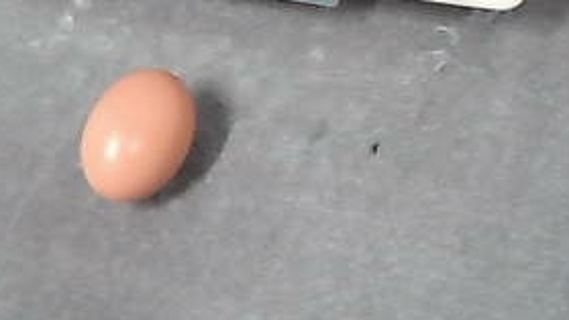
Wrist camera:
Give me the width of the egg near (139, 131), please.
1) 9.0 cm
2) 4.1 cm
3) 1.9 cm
2
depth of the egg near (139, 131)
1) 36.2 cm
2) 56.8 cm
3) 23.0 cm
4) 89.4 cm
1
